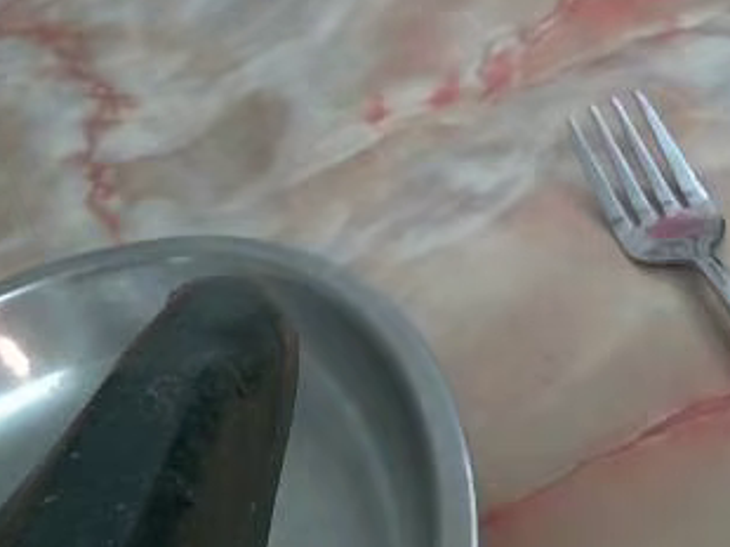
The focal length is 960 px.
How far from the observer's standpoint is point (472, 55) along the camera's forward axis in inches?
12.63

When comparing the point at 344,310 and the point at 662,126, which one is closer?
the point at 344,310

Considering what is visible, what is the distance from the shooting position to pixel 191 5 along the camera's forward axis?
1.500ft

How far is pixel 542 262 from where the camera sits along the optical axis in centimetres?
22.8

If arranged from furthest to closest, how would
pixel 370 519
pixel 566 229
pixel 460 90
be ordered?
pixel 460 90 → pixel 566 229 → pixel 370 519

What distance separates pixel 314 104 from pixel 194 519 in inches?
10.91

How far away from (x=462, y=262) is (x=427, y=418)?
0.272 feet

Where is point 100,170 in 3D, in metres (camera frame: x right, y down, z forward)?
(-0.095, -0.037, 0.358)

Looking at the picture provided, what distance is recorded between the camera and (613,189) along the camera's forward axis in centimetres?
23.5

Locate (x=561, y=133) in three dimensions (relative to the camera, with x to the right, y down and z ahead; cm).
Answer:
(5.6, -4.0, 26.6)

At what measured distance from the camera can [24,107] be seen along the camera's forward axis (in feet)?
1.431

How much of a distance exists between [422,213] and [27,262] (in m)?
0.142

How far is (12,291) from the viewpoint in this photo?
24.5 cm

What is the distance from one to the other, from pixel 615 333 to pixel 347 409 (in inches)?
2.39

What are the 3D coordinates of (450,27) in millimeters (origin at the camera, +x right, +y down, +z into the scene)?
(31, -89, 342)

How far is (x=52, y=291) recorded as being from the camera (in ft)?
0.801

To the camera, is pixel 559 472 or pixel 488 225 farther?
pixel 488 225

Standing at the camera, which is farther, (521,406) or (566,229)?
(566,229)

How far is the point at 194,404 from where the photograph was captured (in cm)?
7.3

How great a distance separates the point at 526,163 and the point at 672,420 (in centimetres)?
10.2

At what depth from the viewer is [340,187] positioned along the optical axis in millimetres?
288

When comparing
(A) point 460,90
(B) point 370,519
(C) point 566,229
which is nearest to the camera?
(B) point 370,519

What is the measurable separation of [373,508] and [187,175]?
0.181 metres
